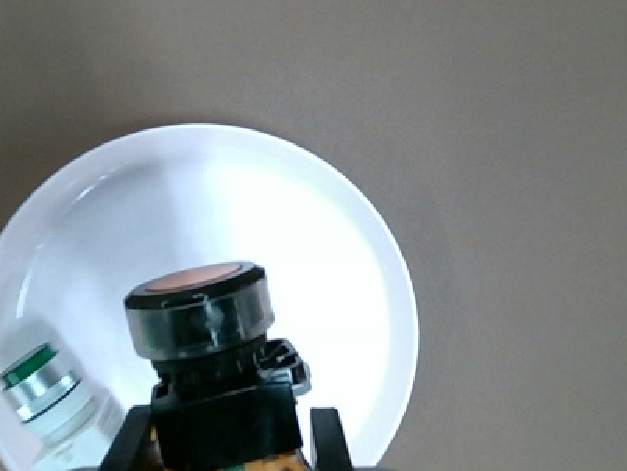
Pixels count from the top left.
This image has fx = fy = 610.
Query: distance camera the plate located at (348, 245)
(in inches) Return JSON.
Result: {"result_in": 10.2}
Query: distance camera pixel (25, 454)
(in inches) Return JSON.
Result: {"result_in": 9.0}
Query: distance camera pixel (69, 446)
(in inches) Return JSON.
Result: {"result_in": 8.9}
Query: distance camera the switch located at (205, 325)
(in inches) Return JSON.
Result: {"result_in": 4.9}
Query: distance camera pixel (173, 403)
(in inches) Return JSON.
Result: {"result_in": 5.1}
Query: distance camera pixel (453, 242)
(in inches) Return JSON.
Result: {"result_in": 11.0}
